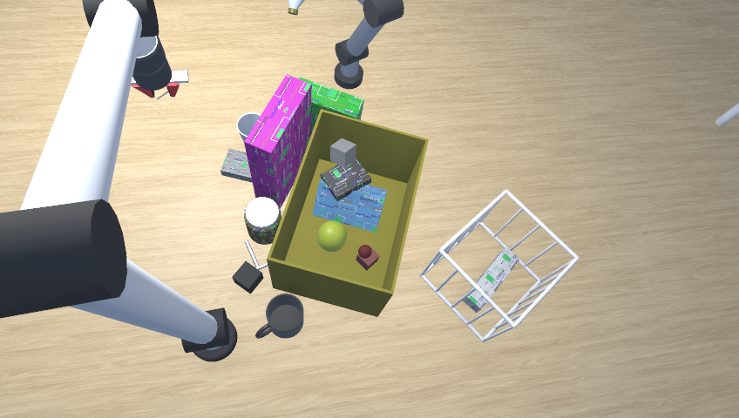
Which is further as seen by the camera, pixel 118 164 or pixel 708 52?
pixel 708 52

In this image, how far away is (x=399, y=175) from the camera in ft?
4.201

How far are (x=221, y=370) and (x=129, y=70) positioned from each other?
0.716 metres

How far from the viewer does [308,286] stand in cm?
105.3

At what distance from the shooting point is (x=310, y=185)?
1268 mm

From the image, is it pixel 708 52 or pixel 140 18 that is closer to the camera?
pixel 140 18

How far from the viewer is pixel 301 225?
1220mm

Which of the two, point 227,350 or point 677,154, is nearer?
point 227,350

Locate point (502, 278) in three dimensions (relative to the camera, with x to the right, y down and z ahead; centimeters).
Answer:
(32.9, 17.2, 118.9)

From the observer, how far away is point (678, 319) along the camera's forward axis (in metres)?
1.247

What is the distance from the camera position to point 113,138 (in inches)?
18.32

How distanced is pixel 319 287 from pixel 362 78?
671 millimetres

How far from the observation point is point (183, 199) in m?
1.211

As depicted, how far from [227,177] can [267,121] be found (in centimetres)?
32.3

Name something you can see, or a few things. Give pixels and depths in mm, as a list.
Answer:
- block (368,260): 1162 mm
- jar (262,219): 1098 mm
- box (492,278): 1186 mm

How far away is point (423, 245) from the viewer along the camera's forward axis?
124.3 centimetres

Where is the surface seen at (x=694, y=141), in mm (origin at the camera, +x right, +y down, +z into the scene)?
(1015, -211, 1501)

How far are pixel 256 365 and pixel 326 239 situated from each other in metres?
0.321
